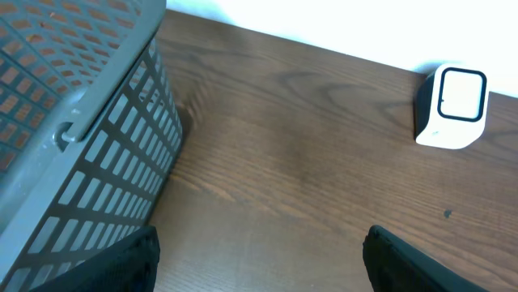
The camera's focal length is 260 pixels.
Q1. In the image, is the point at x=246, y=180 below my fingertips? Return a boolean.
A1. false

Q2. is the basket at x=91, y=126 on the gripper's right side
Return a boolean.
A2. false

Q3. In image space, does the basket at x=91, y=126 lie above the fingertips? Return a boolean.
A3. true

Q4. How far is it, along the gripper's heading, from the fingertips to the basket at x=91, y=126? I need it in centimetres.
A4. 9.3

